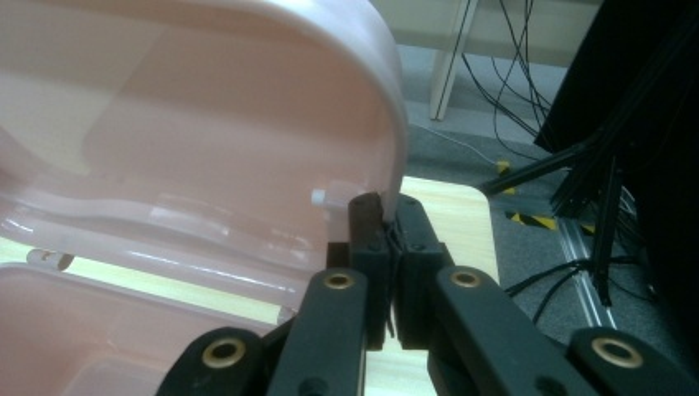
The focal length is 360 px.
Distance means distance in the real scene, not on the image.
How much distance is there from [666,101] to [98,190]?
122.4 cm

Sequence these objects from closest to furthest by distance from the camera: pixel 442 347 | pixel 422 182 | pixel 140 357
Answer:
pixel 442 347
pixel 140 357
pixel 422 182

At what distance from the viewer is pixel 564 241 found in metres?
1.13

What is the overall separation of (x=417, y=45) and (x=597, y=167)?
2.631ft

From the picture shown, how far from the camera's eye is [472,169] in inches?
52.08

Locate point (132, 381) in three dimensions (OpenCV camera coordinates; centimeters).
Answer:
(-16.7, 14.1, 27.4)

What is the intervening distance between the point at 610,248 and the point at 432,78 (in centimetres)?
100.8

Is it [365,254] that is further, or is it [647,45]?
[647,45]

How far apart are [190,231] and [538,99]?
1.69 m

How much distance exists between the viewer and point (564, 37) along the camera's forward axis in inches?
46.75

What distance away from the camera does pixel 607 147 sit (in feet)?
3.29

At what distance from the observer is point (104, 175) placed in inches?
7.26

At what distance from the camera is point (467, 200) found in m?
0.42

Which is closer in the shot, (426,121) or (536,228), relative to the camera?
(536,228)

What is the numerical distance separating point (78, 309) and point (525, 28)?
142.5cm

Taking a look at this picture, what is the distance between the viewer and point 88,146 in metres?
0.18

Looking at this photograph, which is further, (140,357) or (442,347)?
(140,357)

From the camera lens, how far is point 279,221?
17.4 centimetres

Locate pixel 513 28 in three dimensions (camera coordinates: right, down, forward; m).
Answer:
(0.581, -0.598, 1.246)

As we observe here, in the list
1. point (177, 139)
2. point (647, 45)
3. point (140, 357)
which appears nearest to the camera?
point (177, 139)

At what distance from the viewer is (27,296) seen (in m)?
0.21

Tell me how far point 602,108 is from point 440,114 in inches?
23.95

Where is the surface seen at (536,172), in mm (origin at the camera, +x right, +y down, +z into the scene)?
(596, -84, 1126)
